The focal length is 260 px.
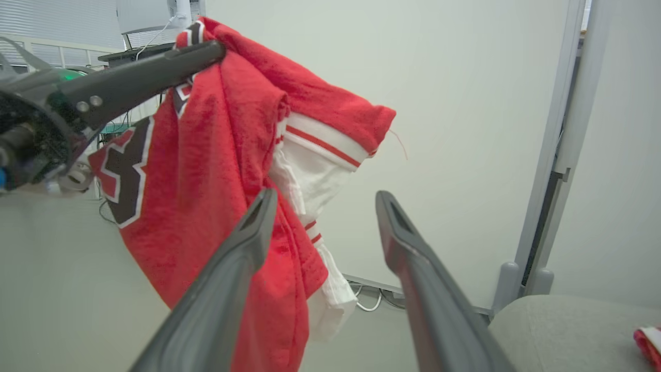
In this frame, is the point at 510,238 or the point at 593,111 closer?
the point at 593,111

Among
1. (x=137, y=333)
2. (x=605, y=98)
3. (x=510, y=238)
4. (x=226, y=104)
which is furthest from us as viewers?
(x=137, y=333)

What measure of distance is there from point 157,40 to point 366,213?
1.192 meters

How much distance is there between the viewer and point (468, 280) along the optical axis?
0.703 meters

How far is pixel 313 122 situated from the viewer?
5.55 inches

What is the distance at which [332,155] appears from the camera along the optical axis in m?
0.146

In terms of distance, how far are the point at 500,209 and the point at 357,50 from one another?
543 mm

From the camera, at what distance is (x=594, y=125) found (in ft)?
1.656

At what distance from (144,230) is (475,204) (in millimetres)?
697

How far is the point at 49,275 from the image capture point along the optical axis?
94.7 centimetres

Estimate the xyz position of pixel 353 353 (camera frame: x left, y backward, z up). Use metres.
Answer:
(-0.069, -0.665, -0.451)

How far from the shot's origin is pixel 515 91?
0.545 m

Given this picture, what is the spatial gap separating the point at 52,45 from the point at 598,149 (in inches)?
118.32

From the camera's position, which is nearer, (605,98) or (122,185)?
(122,185)

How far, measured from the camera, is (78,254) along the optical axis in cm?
108.9

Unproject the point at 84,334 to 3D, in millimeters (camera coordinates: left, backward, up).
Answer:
(712, -701, -441)

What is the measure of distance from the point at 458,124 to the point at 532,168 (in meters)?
0.196

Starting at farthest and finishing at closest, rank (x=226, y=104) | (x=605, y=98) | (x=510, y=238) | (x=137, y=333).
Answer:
1. (x=137, y=333)
2. (x=510, y=238)
3. (x=605, y=98)
4. (x=226, y=104)

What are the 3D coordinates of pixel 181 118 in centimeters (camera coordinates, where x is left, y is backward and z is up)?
(7.4, -12.8, 3.4)

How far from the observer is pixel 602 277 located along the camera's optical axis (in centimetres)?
57.0

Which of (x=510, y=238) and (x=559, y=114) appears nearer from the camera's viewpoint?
(x=559, y=114)

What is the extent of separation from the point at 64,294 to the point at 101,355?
15.82 inches

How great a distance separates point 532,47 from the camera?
51.1 cm
